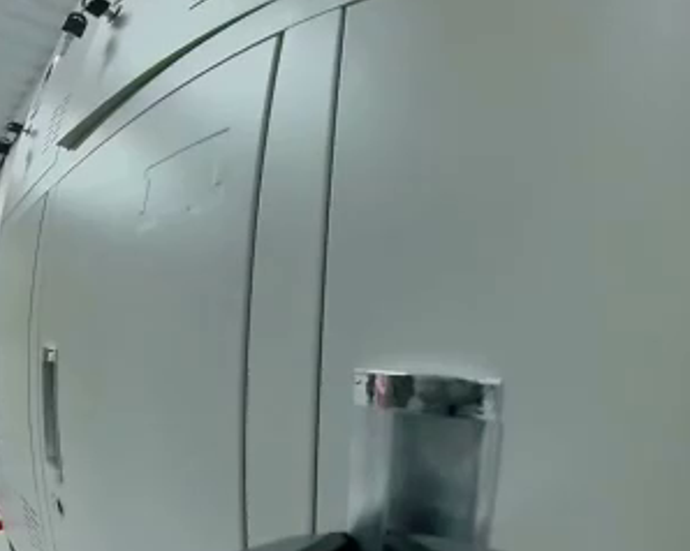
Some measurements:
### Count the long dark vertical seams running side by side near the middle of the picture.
two

### Tell me which of the chrome handle at (422, 447) and the point at (137, 334) is more distant from the lens.
The point at (137, 334)

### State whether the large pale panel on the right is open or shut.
shut

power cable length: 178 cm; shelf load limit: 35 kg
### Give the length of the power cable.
178 cm

### How far is the chrome handle at (422, 447) located from the point at (642, 297) (cm)?
7.1 centimeters

### Ranking the point at (225, 450) and the point at (642, 297) by distance from the camera, which comes out farther?
The point at (225, 450)

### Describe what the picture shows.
A wide-angle close-up shows a pale grey-green cabinet-like surface with dark seams, shiny metal recessed fittings, and some black fixtures in the top left corner.

### Please report the distance between the lens and the point at (522, 230). Give it in cm.
8.5 centimeters

